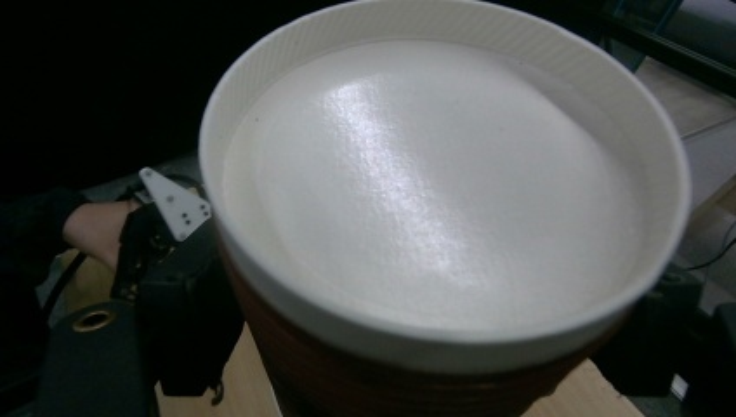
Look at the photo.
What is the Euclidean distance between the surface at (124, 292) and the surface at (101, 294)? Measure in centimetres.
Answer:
22.8 centimetres
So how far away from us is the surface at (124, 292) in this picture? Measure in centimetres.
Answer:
35.7 centimetres
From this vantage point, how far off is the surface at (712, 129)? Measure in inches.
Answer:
74.7 inches
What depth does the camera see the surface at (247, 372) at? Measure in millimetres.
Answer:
476 millimetres
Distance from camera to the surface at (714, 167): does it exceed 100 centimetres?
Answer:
yes
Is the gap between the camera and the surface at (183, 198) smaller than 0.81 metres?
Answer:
yes
